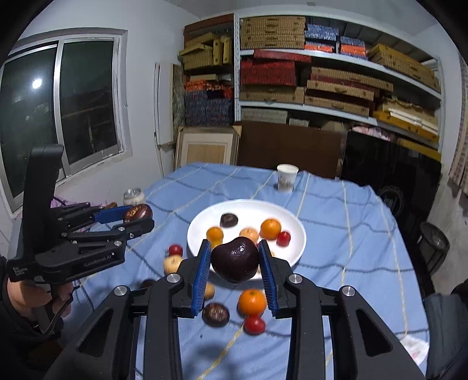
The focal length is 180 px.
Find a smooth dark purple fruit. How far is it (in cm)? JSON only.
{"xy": [235, 259], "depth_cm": 11.0}
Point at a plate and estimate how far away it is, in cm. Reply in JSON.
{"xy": [295, 251], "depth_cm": 33.9}
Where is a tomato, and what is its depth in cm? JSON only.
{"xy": [254, 324], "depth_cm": 21.3}
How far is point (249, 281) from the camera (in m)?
0.307
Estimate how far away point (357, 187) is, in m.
0.627
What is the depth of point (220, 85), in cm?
174.3
